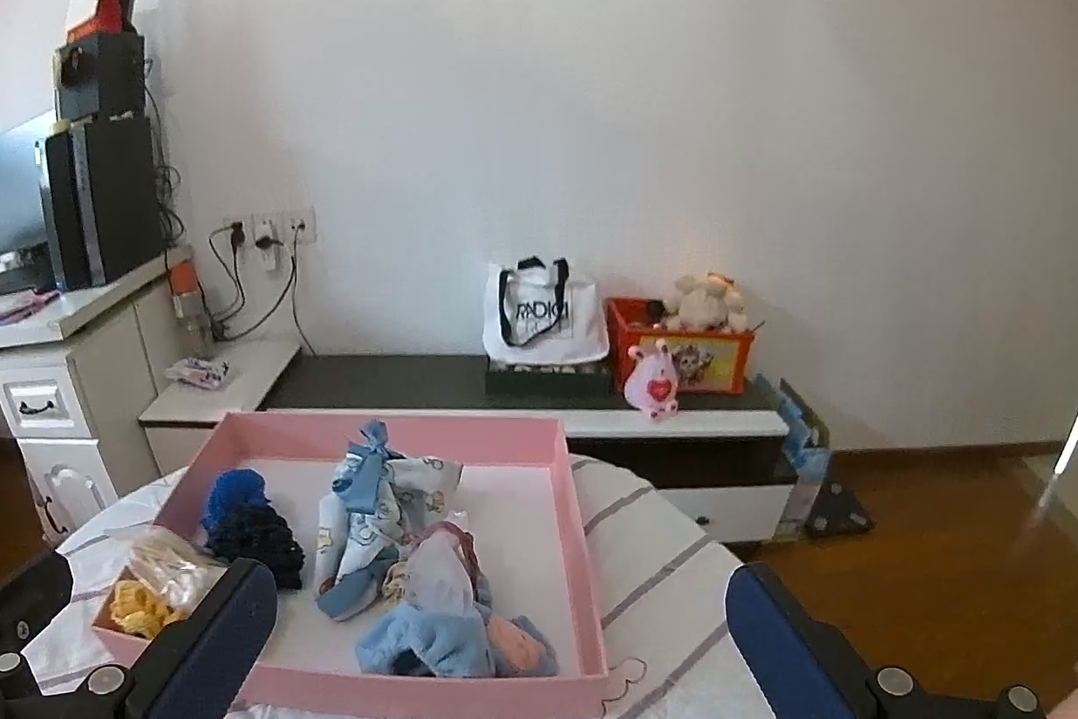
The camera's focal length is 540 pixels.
Any idea how wide the white tote bag at (545,316) is? Use cm.
Answer: About 29.0 cm, judging by the image.
which one is more distant the pink tray at (515,494) or the white tote bag at (545,316)
Answer: I think the white tote bag.
